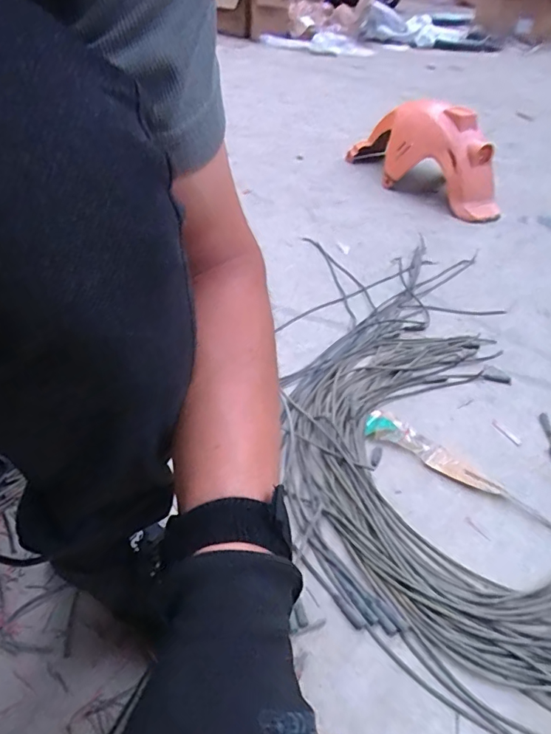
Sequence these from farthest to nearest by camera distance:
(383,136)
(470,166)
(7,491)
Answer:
(383,136) → (470,166) → (7,491)

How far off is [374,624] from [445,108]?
115.2 cm

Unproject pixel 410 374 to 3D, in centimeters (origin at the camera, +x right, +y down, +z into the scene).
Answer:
(20.1, 1.2, 73.5)

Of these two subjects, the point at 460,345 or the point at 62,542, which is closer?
the point at 62,542

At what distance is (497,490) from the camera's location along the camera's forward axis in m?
0.59

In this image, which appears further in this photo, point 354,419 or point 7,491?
point 354,419

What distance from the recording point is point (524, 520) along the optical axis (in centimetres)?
56.5

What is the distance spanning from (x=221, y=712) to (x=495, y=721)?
37.5 centimetres

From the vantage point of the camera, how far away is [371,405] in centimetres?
68.4

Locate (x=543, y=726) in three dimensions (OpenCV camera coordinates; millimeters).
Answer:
(228, 306, 421)

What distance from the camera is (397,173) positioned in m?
1.27

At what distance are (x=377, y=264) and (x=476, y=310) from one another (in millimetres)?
207

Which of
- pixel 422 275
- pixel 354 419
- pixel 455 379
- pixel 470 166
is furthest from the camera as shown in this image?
pixel 470 166

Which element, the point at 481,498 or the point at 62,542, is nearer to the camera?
the point at 62,542

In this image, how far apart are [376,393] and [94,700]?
485mm

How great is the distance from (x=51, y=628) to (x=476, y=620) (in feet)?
1.32

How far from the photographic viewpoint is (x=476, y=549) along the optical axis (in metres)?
0.54

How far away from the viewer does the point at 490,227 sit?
1126 mm

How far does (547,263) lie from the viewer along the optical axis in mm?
1031

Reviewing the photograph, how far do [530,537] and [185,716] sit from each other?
500 mm

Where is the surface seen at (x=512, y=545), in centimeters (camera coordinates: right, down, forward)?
(26.2, 19.7, 54.4)

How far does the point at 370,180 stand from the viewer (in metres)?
1.31

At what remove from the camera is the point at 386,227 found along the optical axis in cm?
110.5
